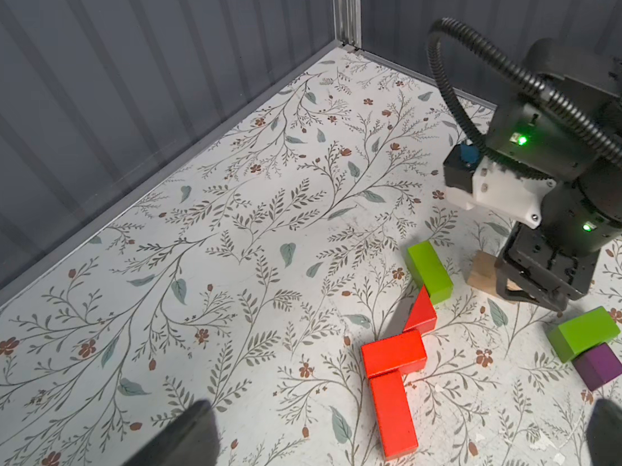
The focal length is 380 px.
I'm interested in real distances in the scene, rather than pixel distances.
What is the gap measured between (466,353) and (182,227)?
362mm

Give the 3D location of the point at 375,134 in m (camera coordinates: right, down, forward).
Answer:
(0.101, -0.142, 0.568)

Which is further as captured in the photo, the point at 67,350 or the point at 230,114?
the point at 230,114

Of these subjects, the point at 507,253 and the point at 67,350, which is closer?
the point at 507,253

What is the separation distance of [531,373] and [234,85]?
564mm

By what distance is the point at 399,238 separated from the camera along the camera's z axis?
464mm

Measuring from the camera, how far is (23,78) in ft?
1.42

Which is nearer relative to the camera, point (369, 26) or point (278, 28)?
point (278, 28)

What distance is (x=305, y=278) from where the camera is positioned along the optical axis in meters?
0.45

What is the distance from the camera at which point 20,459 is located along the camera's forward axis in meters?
0.40

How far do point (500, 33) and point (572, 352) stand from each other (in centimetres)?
47.5

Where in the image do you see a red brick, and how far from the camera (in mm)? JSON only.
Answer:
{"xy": [391, 419], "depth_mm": 332}

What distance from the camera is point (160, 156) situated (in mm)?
594

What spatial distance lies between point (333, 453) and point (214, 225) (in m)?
0.28

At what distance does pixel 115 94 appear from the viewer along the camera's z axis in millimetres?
504

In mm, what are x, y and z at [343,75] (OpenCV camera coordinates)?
(60, -263, 660)

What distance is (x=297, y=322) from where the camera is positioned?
425 millimetres

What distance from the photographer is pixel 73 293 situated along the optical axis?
0.48 metres
